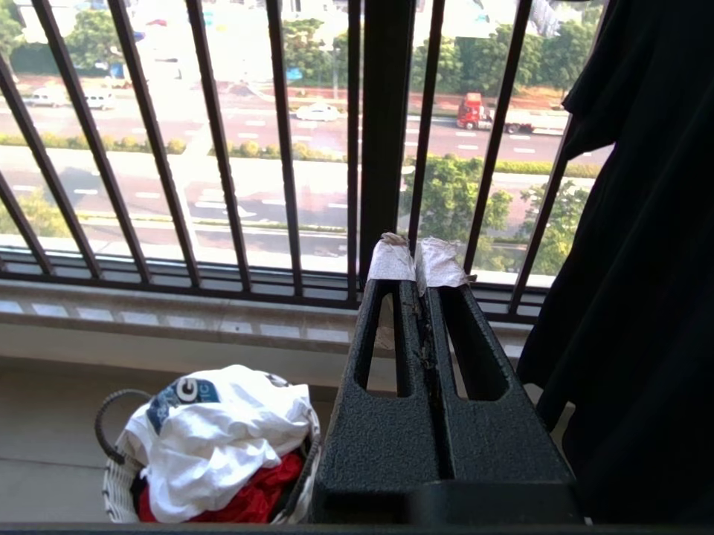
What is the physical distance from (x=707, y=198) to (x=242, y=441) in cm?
76.6

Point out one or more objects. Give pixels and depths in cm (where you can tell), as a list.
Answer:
- dark window railing (155, 148)
- black garment (712, 261): 38.6 cm

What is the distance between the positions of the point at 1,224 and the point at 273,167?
74.0 centimetres

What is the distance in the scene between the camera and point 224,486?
0.79m

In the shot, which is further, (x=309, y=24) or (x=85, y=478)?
(x=85, y=478)

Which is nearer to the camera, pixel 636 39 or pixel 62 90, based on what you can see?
pixel 636 39

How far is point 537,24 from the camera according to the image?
757 millimetres

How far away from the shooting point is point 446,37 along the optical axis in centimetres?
78.6

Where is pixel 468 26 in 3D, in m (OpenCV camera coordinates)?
(0.178, -0.386, 0.772)

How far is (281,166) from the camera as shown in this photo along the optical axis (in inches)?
38.24

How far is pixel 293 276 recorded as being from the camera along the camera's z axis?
3.816 ft

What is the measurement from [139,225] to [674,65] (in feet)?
3.59

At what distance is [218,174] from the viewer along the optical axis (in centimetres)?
103.5

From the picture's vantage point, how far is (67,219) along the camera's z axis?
1125 millimetres

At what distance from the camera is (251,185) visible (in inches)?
41.33

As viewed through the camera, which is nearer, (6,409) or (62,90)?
(62,90)

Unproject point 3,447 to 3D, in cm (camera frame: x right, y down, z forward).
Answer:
(-91.3, 46.6, 127.4)

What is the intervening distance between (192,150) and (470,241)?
0.61 metres
